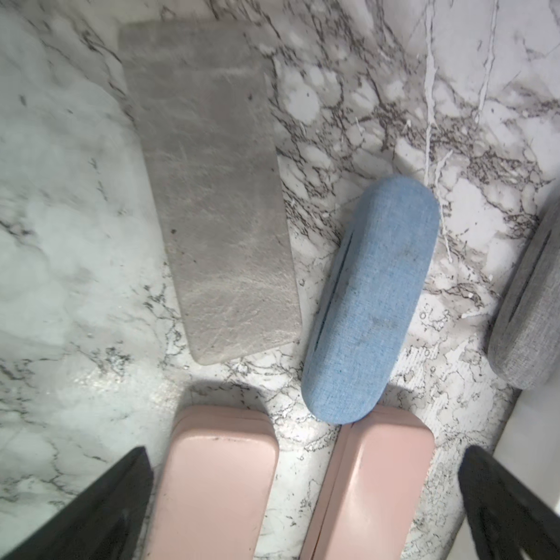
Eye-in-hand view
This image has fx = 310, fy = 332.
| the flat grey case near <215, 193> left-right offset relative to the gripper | left 4.2 cm |
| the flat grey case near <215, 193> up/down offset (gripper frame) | up 5.4 cm |
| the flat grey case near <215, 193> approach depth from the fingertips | 10.1 cm |
